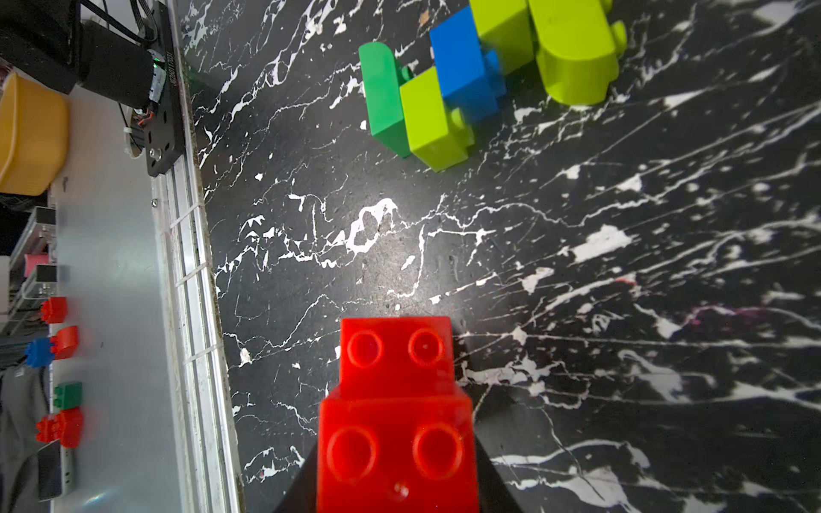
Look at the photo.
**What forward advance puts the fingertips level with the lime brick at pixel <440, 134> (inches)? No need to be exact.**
3 in.

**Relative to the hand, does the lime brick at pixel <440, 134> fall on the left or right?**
Right.

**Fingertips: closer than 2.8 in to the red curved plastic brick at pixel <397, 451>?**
Yes.

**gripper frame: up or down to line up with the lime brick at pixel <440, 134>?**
Up.

